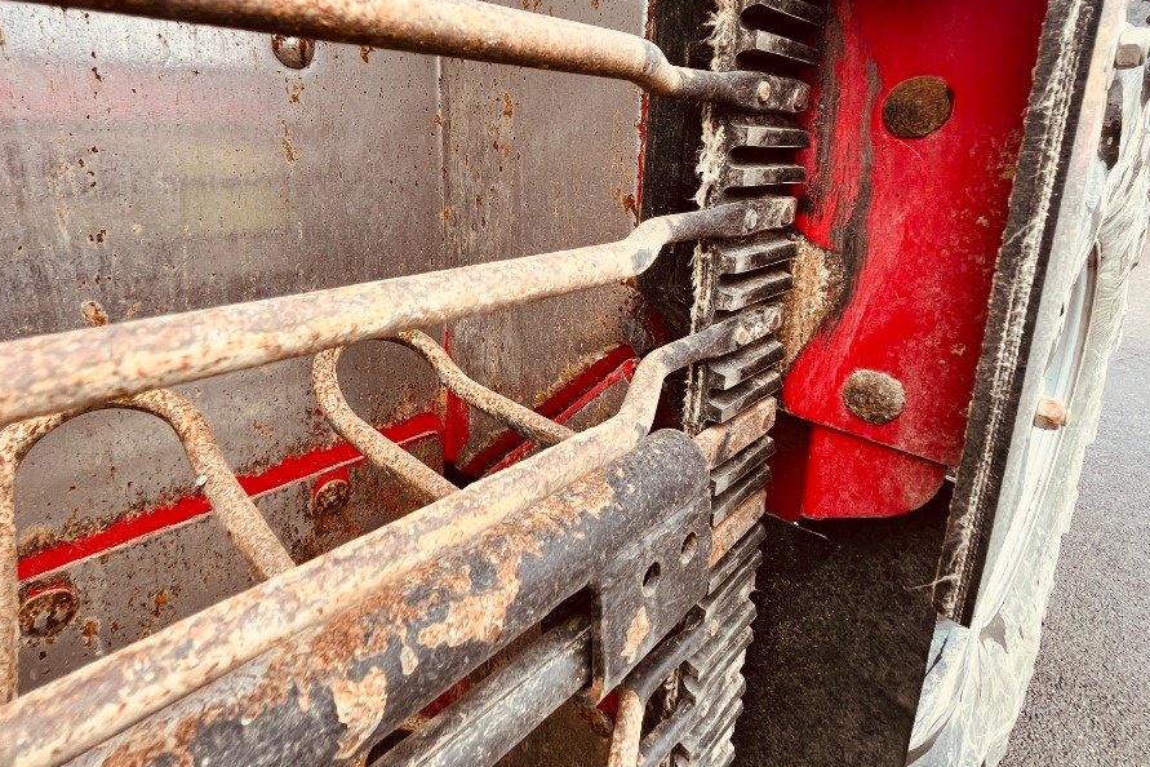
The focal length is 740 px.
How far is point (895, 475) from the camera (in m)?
0.502
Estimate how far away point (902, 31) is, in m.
0.466
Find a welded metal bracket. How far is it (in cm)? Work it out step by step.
Position in the image: (652, 582)
Edge pixels: (594, 697), (701, 455)
Apparent size = sqrt((701 - 594)^2 + (697 - 455)^2) = 265 px
Physical size ≈ 13.0 cm
Distance from the camera = focal length * physical size / apparent size = 740 * 13.0 / 265 = 36.3 cm
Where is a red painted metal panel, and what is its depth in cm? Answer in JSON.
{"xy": [914, 184], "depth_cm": 47.5}
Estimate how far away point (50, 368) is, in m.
0.219
